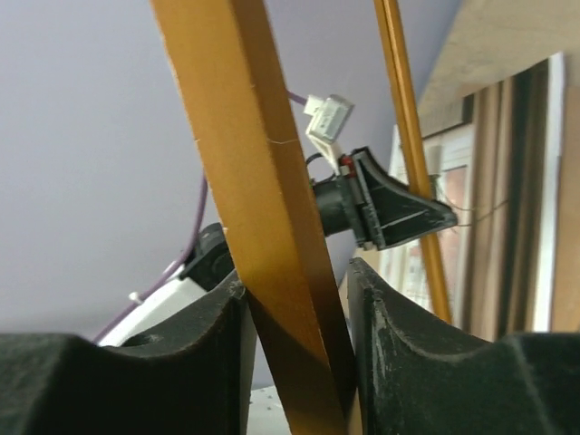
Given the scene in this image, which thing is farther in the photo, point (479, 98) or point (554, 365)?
point (479, 98)

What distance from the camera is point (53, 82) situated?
557 mm

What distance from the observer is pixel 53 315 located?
27.10 inches

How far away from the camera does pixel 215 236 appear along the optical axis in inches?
16.31

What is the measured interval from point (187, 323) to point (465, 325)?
47.0 cm

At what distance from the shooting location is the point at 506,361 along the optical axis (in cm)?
3.6

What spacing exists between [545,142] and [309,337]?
1.434ft

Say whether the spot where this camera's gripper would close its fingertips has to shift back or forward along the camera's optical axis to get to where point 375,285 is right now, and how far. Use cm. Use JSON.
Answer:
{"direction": "back", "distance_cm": 4.0}

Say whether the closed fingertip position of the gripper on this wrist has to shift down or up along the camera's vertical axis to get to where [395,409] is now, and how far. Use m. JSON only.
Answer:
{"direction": "down", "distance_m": 0.017}

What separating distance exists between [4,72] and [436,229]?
1.917 ft

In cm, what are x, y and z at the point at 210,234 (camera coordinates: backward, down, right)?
(-42.4, 1.8, -8.4)

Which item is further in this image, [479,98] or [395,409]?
[479,98]

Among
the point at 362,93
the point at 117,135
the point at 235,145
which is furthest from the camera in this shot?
the point at 362,93

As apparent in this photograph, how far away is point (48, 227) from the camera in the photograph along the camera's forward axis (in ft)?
2.065

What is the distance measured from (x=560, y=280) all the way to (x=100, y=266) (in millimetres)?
664

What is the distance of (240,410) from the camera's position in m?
0.100

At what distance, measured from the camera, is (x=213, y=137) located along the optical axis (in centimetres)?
10.0

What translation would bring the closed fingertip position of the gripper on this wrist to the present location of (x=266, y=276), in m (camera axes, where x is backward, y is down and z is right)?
(0.041, -0.002, -0.012)

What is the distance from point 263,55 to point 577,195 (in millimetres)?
413

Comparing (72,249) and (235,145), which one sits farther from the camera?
(72,249)

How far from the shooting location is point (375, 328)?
8.9cm

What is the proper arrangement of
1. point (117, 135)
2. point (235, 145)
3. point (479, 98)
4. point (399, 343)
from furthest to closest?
point (117, 135) > point (479, 98) > point (235, 145) > point (399, 343)

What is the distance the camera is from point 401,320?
0.084 m

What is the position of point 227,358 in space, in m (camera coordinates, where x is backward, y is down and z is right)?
(-0.084, 0.030, -0.013)

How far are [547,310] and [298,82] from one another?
0.481 meters

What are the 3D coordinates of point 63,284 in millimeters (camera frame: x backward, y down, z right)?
(-672, 112, -378)

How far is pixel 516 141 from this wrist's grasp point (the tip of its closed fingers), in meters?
0.424
